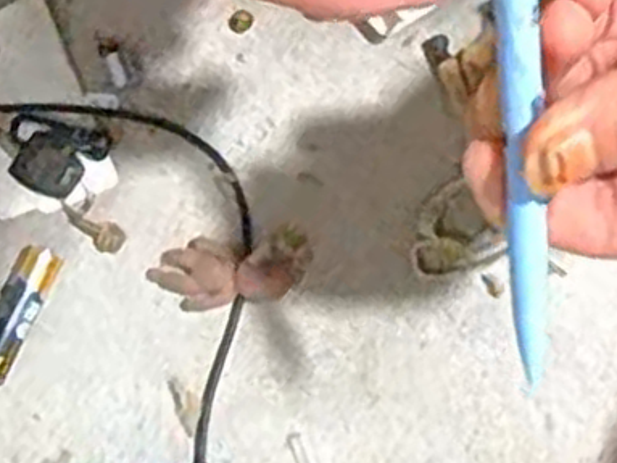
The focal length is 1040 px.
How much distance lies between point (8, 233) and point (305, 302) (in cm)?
11.0

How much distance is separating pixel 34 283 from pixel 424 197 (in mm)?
142

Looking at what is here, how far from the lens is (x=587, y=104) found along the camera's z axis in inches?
8.28

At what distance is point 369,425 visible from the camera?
0.370 m

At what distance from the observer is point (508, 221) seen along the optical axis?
229mm

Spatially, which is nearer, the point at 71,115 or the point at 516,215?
the point at 516,215

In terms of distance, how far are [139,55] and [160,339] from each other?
0.106 metres

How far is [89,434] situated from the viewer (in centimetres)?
36.2

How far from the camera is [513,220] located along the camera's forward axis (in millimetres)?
228

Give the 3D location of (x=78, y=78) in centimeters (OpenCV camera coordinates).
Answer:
(-8.6, -5.7, 38.0)

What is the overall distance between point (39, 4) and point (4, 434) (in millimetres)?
158

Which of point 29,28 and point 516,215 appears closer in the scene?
point 516,215

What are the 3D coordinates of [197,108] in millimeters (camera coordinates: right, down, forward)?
(-42, -46, 386)

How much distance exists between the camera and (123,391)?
365 millimetres

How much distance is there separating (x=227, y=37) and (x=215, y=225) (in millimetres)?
72

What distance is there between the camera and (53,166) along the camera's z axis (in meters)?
0.372

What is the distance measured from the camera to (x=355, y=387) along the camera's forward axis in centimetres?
37.2

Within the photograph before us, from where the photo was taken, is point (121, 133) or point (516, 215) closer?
point (516, 215)

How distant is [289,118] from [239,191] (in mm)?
34

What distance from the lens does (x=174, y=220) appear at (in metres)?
0.376

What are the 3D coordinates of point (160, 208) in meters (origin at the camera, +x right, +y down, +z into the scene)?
(-0.054, -0.008, 0.376)
